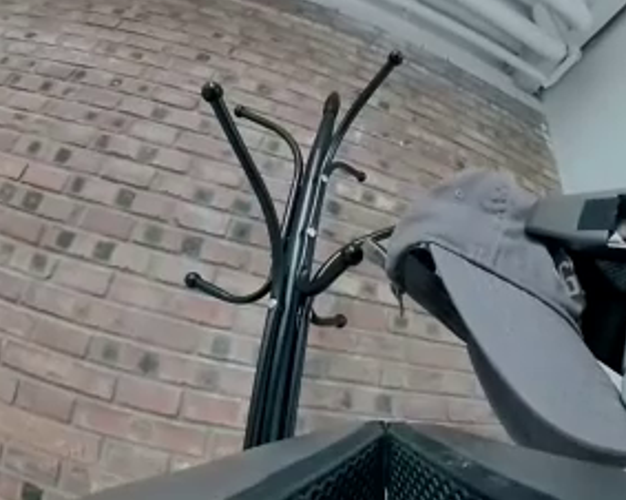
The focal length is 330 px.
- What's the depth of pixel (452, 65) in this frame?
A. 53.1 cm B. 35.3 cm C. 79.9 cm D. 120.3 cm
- D.
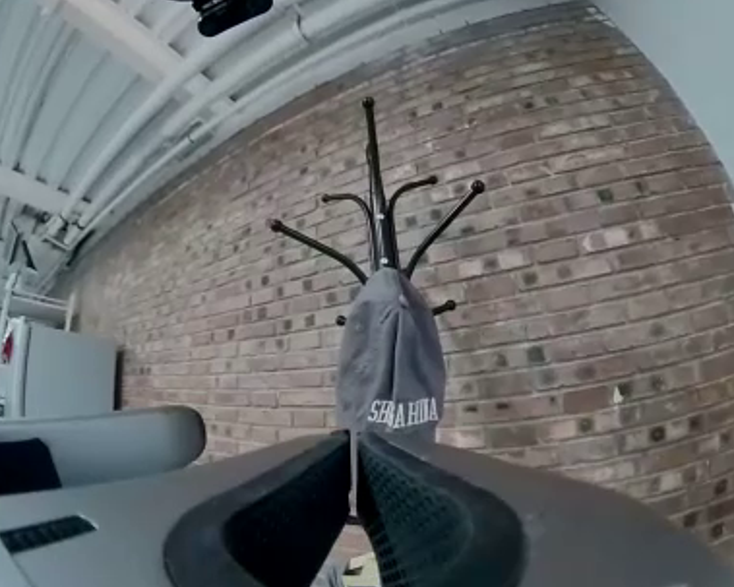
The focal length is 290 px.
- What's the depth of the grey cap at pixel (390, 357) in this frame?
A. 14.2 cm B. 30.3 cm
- B.
